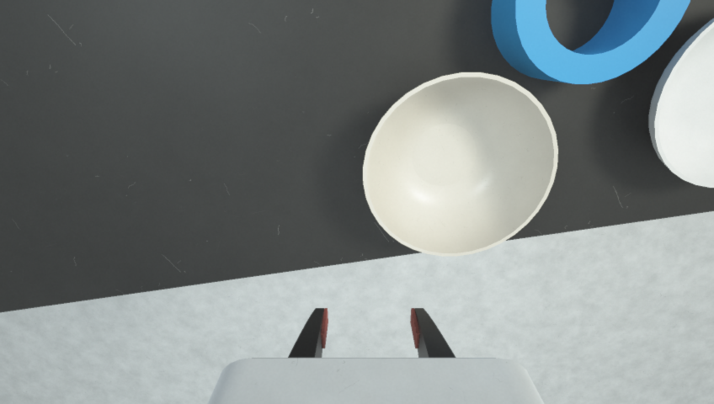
(1) camera distance: pixel (24, 367) less than the bowl at (460, 164)?
Solution: No.
(2) Depth check: is pixel (573, 333) in front of pixel (353, 196) from the camera's point of view?
Solution: No.
(3) Compared with pixel (364, 82), is pixel (122, 199) farther from the camera?
Solution: Yes.
(4) Pixel (48, 247) and pixel (304, 321): how much farther off is the second one (m)?
Solution: 0.885 metres.
